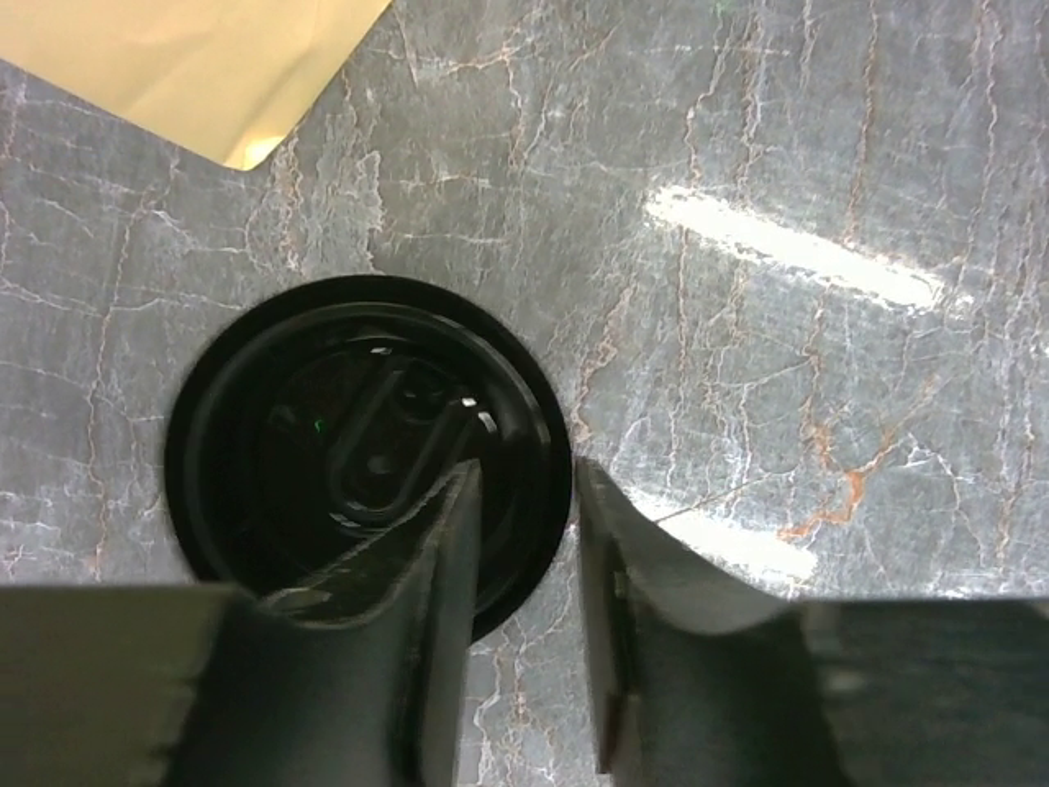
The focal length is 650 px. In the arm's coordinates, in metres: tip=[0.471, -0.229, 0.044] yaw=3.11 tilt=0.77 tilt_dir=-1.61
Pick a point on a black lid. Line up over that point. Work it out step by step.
Black lid: at (330, 405)
Going straight down, the gripper lands at: (526, 470)
Offset right in the image ≈ -0.045 m
Offset up in the image ≈ 0.017 m
Image right, in the arm's axes = (cos(yaw), sin(yaw)) = (cos(3.11), sin(3.11)) = (-1.000, 0.032)
Image up, in the arm's axes = (-sin(yaw), cos(yaw)) = (-0.032, -1.000)
Move = offset right · image right + offset up · image up = -0.045 · (-1.000, 0.032) + 0.017 · (-0.032, -1.000) = (0.044, -0.018) m
New position = tip + move = (0.471, -0.229) + (0.044, -0.018) = (0.515, -0.247) m
Distance to move = √(0.044² + (-0.018)²) = 0.048 m
Lined up already (within 0.02 m)? 0.048 ≥ 0.02, so no
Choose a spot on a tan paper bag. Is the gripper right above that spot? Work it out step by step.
Tan paper bag: at (220, 77)
Going straight down, the gripper lands at: (526, 470)
Offset right in the image ≈ -0.058 m
Offset up in the image ≈ 0.083 m
Image right, in the arm's axes = (cos(yaw), sin(yaw)) = (cos(3.11), sin(3.11)) = (-1.000, 0.032)
Image up, in the arm's axes = (-sin(yaw), cos(yaw)) = (-0.032, -1.000)
Move = offset right · image right + offset up · image up = -0.058 · (-1.000, 0.032) + 0.083 · (-0.032, -1.000) = (0.055, -0.085) m
New position = tip + move = (0.471, -0.229) + (0.055, -0.085) = (0.526, -0.314) m
Distance to move = √(0.055² + (-0.085)²) = 0.101 m
Lined up (within 0.02 m)? 0.101 ≥ 0.02, so no
